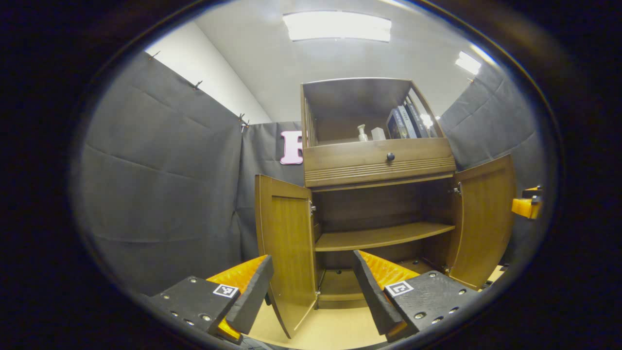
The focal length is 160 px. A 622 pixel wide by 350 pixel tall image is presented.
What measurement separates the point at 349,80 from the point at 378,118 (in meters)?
0.368

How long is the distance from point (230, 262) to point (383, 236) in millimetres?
933

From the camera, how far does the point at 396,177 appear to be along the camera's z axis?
458 millimetres

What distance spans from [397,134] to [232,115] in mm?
1352

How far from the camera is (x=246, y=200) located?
1119 millimetres

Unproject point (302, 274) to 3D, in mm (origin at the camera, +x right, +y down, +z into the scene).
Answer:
(-24, 321, 369)

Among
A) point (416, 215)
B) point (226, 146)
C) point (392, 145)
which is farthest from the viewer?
point (226, 146)

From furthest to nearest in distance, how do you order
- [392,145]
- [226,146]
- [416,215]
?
[226,146], [416,215], [392,145]

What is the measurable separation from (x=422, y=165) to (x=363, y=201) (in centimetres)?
40.9

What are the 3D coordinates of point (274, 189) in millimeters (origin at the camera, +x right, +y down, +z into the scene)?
(-68, 25, 285)

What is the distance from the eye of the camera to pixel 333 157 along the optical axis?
0.529 metres

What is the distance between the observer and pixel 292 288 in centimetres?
28.9

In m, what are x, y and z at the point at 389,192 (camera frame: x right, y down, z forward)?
(0.437, 0.093, 0.778)

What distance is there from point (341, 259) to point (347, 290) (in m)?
0.258

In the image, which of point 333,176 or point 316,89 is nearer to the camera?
point 333,176

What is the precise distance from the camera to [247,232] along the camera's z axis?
1053 millimetres

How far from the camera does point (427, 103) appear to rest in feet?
1.651

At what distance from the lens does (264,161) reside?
3.984 ft

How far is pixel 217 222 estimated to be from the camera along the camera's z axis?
0.821 meters

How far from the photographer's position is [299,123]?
1.306 m

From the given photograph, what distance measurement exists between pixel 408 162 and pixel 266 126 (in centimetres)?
121.2

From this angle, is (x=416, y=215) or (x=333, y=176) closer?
(x=333, y=176)
